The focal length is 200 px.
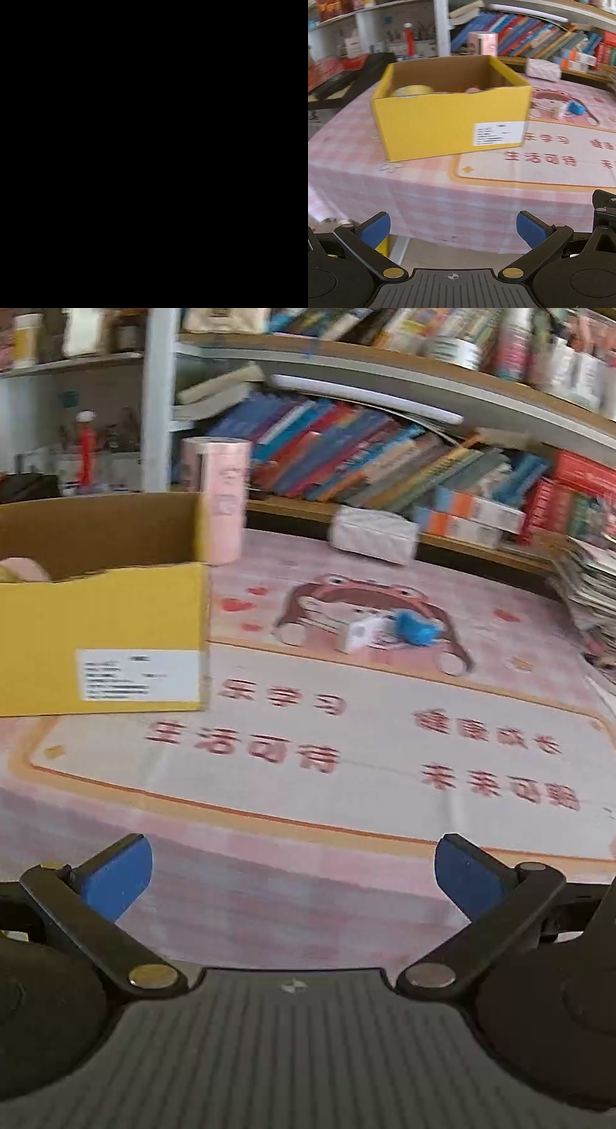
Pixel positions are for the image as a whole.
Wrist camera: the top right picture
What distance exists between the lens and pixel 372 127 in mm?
422

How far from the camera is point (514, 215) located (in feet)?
0.959

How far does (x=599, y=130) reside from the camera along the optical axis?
414mm

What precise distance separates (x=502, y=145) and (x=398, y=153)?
0.579 ft

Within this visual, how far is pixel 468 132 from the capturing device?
320 mm

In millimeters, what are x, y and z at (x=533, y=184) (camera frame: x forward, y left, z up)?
(292, -108, -45)

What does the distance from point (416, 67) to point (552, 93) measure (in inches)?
15.86

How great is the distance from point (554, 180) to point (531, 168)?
4.4 centimetres

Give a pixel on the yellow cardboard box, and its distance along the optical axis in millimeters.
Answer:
(451, 112), 291 millimeters

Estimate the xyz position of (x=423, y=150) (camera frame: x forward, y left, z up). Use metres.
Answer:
(0.326, 0.063, 0.007)

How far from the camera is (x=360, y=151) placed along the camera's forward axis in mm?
357

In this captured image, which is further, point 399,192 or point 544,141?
point 544,141

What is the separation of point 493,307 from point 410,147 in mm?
294

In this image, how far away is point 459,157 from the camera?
338 millimetres

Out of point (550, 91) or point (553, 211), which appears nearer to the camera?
point (553, 211)

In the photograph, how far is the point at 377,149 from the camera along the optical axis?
0.360 meters

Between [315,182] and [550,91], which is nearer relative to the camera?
[315,182]

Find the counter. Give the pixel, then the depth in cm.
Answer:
[426,194], 30.5 cm

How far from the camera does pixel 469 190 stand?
28.6 cm
